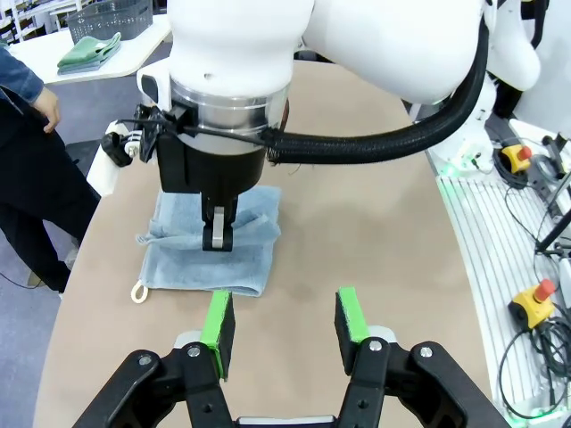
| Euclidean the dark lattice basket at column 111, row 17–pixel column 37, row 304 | 1.30 m |
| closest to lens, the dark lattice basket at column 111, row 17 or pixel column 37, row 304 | the dark lattice basket at column 111, row 17 |
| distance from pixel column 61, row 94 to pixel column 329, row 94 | 2.84 m |
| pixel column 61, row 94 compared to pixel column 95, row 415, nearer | pixel column 95, row 415 |
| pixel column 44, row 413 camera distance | 0.27 m |
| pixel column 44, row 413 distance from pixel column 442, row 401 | 0.44 m |
